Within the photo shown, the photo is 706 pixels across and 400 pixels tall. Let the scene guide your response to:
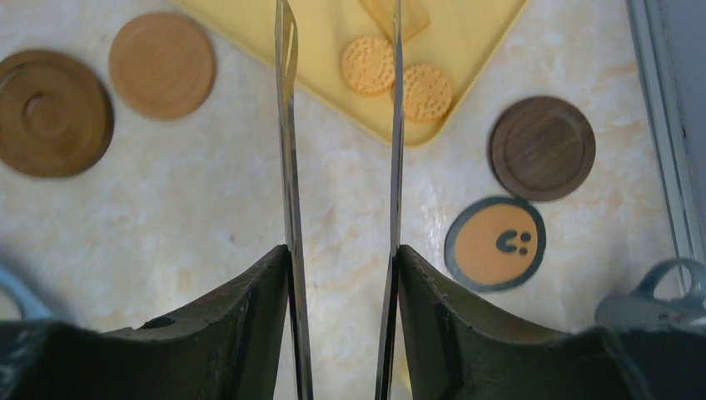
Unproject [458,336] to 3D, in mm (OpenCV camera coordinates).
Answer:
(20, 26, 69)

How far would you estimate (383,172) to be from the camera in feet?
1.025

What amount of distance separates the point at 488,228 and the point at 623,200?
0.122m

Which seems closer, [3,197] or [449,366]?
[449,366]

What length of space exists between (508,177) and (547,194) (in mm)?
37

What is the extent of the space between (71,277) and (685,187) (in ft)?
1.811

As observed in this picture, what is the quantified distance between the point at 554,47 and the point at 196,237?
1.155ft

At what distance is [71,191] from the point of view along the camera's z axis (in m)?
0.316

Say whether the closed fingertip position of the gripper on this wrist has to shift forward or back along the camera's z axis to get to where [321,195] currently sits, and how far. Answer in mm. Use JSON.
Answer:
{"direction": "forward", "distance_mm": 165}

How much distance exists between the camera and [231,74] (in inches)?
12.16

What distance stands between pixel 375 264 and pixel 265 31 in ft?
0.725

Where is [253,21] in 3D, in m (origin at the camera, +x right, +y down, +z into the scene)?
(-0.085, -0.154, 0.303)

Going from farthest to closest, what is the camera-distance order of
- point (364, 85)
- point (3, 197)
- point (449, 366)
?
1. point (3, 197)
2. point (364, 85)
3. point (449, 366)

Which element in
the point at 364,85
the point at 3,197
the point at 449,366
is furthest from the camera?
the point at 3,197

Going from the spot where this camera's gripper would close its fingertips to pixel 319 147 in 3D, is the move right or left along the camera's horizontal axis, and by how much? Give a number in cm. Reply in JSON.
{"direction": "left", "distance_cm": 2.5}

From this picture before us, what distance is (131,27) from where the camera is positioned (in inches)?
11.83

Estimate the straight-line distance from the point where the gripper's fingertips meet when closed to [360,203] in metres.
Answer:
0.167

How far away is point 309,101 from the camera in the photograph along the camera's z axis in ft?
1.016

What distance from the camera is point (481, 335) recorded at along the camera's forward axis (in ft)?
0.202

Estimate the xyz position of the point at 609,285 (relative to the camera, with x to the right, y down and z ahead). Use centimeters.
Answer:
(22.7, 7.3, 31.5)

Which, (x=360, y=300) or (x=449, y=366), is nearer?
(x=449, y=366)

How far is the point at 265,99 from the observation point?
0.310 m

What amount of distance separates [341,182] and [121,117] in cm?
20.0

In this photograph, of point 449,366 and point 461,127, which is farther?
point 461,127

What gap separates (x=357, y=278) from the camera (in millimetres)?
318

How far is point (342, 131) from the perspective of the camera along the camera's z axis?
1.020ft

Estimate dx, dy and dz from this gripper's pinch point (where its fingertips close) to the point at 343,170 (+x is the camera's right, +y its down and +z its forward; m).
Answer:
(-0.005, -0.048, 0.164)
